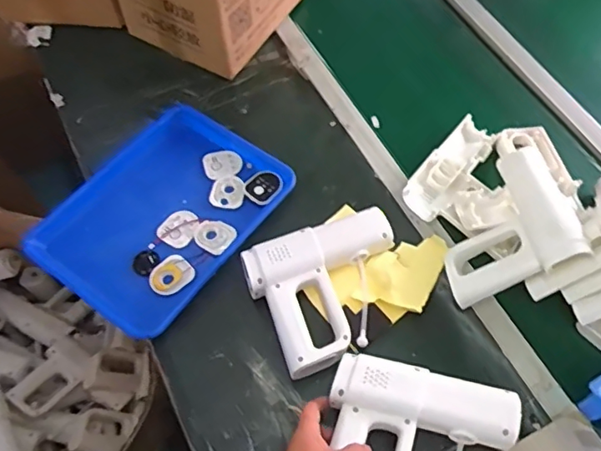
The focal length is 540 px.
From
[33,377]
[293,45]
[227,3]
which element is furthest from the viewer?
[33,377]

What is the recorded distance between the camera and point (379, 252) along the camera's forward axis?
2.608 feet

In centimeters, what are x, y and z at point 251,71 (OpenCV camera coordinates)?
(-9.0, -28.5, 101.2)

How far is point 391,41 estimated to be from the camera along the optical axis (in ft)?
3.69

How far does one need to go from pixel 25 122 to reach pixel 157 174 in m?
1.13

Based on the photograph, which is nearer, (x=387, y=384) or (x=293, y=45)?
(x=387, y=384)

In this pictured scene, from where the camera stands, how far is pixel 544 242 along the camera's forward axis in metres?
0.70

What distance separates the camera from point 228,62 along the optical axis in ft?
3.20

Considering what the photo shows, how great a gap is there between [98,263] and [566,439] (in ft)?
2.21

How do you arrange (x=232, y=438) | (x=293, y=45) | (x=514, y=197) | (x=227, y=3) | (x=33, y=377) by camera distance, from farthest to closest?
(x=33, y=377) > (x=293, y=45) > (x=227, y=3) > (x=514, y=197) > (x=232, y=438)

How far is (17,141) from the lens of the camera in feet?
5.89

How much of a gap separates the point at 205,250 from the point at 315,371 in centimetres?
24.4

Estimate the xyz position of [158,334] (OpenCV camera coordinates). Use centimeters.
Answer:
(-18.8, 14.4, 73.4)

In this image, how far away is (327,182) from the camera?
2.882 ft

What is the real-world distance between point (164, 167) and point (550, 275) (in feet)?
1.99

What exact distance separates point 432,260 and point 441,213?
0.258ft

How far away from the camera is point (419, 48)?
1.12m

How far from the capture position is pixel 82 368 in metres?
1.34

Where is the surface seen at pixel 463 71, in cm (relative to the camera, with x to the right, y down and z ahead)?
(34.3, -32.4, 112.4)

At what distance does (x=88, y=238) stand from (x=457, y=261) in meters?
0.55

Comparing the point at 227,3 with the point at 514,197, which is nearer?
the point at 514,197

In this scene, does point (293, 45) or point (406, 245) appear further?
point (293, 45)

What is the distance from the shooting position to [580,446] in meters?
0.65
